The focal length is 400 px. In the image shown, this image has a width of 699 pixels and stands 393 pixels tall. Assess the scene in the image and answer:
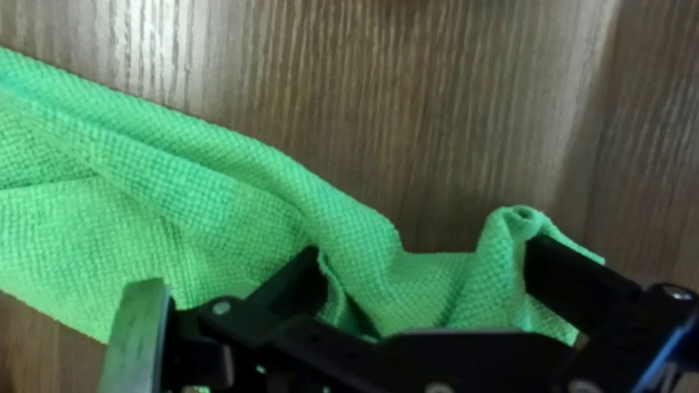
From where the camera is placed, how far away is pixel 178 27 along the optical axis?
0.13 m

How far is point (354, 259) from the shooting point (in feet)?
0.45

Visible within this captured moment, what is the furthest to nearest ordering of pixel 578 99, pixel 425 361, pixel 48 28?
1. pixel 578 99
2. pixel 48 28
3. pixel 425 361

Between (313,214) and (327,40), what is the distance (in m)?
0.06

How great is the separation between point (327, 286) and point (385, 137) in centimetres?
5.7

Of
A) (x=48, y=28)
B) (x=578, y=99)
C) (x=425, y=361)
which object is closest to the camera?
(x=425, y=361)

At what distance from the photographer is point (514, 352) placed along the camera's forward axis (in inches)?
3.48

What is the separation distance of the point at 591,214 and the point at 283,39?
0.14m

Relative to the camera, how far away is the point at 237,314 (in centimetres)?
10.2

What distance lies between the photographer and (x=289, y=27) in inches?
5.32

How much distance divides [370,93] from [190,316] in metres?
0.09

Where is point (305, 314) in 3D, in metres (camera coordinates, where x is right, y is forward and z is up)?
(-0.010, 0.092, -0.027)

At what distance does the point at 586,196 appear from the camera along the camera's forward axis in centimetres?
15.7

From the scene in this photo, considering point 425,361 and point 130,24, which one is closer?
point 425,361

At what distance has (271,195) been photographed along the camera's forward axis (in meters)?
0.14

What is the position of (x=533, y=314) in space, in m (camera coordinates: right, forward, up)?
(0.066, 0.145, -0.042)

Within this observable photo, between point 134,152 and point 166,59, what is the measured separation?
33 millimetres

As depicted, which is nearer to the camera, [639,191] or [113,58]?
[113,58]

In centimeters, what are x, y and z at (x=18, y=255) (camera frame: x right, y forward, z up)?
(-10.9, 13.2, -1.9)

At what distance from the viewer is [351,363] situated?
0.257 ft

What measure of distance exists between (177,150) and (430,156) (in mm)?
89

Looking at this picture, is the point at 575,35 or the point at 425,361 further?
the point at 575,35

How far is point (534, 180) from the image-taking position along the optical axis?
0.504 ft
